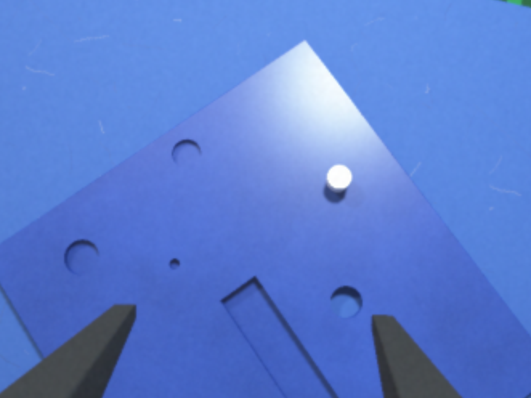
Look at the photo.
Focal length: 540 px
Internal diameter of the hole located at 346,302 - 0.6 in
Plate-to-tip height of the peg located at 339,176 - 0.5 in
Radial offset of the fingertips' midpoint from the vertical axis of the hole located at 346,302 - 1.5 in
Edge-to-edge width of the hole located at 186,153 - 0.6 in
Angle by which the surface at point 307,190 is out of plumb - 90 degrees
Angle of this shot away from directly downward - 8 degrees
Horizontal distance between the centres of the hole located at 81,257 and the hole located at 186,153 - 2.9 in
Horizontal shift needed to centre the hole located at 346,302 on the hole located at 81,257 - 5.3 in
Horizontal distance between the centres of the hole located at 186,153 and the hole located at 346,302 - 4.4 in
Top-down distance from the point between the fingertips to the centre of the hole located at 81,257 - 3.8 in
